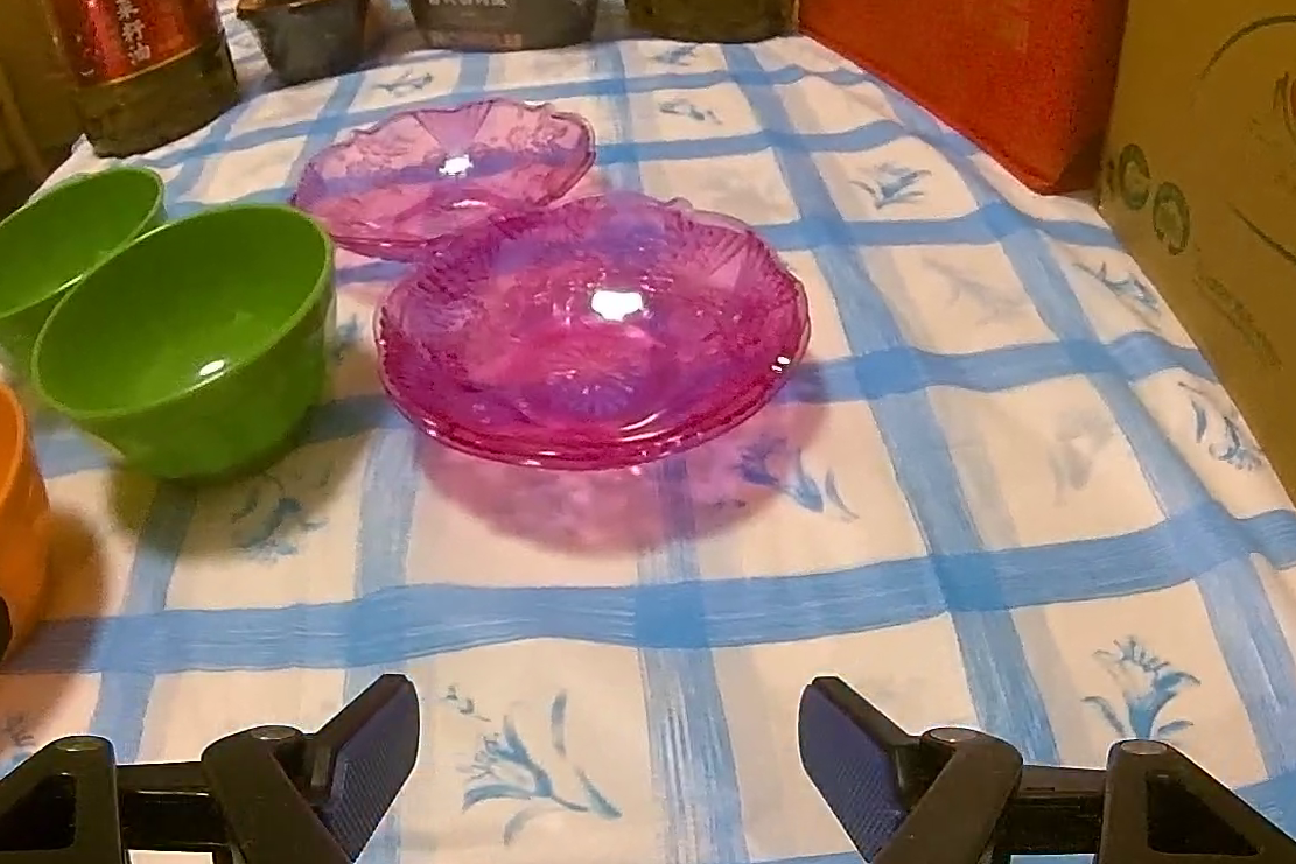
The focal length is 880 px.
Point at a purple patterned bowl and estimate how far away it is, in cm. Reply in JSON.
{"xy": [608, 331], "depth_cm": 41.7}
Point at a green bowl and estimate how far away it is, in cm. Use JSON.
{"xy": [187, 353], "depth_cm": 40.4}
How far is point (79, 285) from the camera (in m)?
0.365
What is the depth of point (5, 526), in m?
0.279
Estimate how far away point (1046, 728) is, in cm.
26.5
